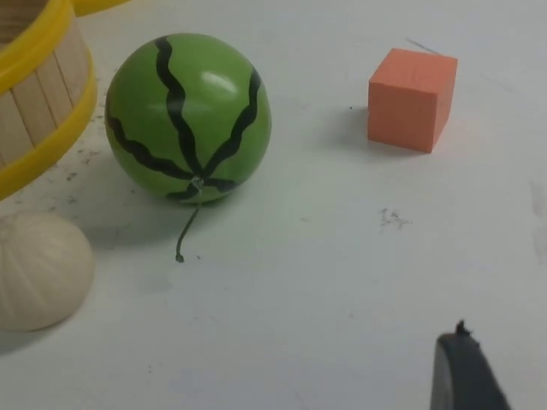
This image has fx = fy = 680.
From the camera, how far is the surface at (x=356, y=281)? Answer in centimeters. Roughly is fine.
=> 28cm.
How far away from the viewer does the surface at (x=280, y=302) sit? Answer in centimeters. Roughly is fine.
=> 27cm.
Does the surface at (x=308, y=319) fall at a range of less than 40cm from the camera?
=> Yes.
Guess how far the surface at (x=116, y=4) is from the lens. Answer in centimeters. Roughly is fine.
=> 48cm.
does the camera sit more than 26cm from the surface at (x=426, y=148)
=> Yes.
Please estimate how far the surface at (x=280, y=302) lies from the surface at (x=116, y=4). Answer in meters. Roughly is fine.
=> 0.30m.
